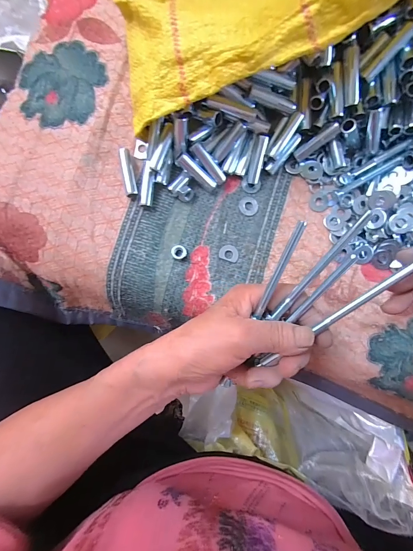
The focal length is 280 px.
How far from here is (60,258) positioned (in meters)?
0.260

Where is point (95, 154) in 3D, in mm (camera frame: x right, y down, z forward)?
(-102, -111, 260)

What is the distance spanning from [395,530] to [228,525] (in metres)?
0.243

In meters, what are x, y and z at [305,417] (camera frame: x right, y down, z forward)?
(0.177, 0.253, 0.502)

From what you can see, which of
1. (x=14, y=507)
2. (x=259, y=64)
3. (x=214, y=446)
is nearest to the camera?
(x=259, y=64)

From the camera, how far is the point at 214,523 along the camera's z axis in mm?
216

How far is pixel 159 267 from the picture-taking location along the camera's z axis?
261 millimetres

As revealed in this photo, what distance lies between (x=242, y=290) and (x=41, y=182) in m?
0.204

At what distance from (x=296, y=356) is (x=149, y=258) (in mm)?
151

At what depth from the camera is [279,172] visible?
27.6 cm

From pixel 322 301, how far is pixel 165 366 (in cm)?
15.8

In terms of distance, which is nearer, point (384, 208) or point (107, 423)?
point (107, 423)

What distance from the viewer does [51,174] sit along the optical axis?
0.254 metres

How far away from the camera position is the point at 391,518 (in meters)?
0.332

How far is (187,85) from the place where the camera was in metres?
0.206

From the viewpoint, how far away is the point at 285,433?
503mm

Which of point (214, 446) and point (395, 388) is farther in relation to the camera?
point (214, 446)

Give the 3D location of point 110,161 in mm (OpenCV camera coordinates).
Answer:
(-90, -108, 266)

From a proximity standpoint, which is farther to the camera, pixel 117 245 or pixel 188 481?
pixel 188 481

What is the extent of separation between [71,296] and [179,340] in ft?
0.504

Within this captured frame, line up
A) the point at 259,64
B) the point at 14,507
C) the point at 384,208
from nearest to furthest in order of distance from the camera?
the point at 259,64
the point at 14,507
the point at 384,208

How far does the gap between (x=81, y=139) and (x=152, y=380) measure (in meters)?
0.222

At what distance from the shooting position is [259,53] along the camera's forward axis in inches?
7.26
